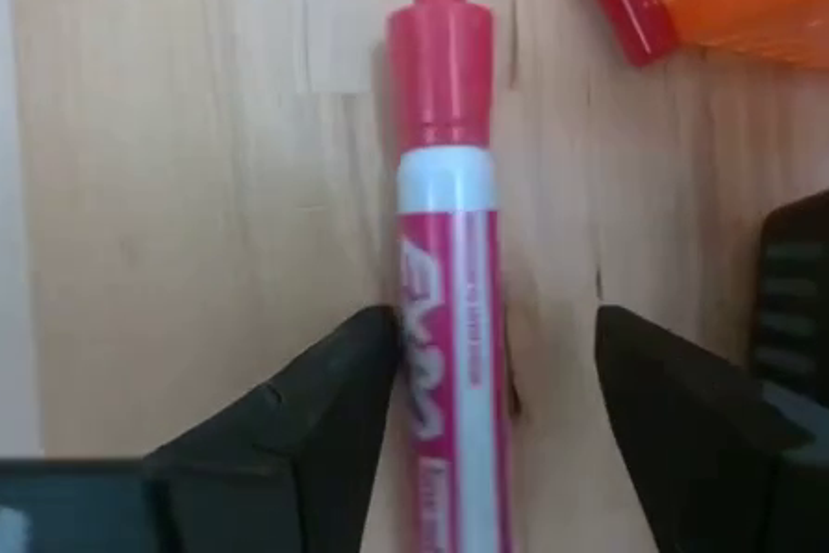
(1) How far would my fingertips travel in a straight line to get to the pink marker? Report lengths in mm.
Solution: I estimate 28 millimetres.
